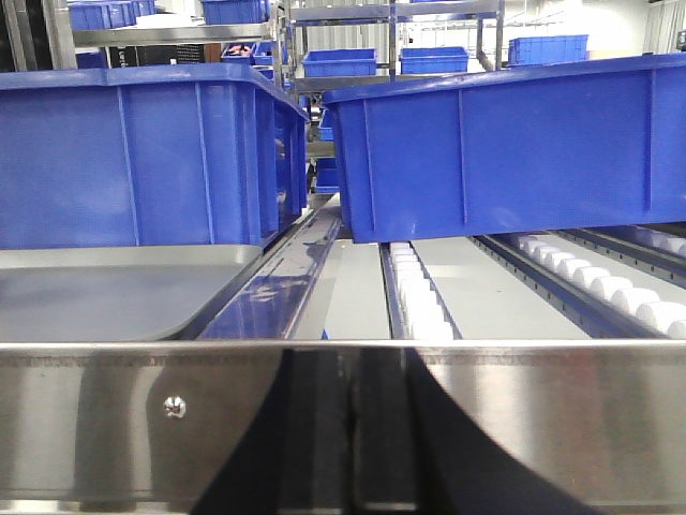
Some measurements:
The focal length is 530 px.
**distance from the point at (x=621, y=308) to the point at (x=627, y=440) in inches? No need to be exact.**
7 inches

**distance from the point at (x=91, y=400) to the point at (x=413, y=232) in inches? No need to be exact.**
17 inches

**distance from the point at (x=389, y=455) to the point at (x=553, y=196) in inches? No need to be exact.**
22 inches

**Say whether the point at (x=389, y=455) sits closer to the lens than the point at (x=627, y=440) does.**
yes

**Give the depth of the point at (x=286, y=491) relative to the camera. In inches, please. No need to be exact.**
3 inches

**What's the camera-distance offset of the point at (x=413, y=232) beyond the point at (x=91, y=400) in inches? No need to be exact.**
15 inches

